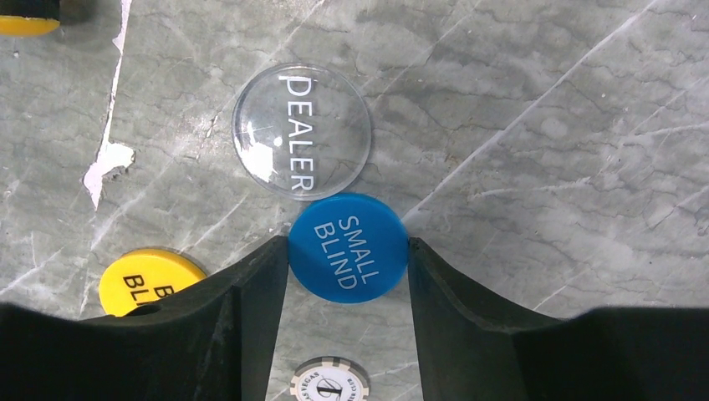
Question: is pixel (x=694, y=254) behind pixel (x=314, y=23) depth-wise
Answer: yes

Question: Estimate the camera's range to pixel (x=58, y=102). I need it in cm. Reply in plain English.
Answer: Pixel (x=58, y=102) is at a depth of 13.2 centimeters.

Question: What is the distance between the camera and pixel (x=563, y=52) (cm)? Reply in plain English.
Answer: As far as I can tell, pixel (x=563, y=52) is 12.3 centimeters from the camera.

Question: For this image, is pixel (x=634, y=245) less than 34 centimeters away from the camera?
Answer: yes

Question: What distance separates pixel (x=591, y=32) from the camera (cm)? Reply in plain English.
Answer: The estimated depth of pixel (x=591, y=32) from the camera is 12.1 centimeters.

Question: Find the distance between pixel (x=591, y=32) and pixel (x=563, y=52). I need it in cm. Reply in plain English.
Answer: Measured point to point, pixel (x=591, y=32) and pixel (x=563, y=52) are 1.0 centimeters apart.

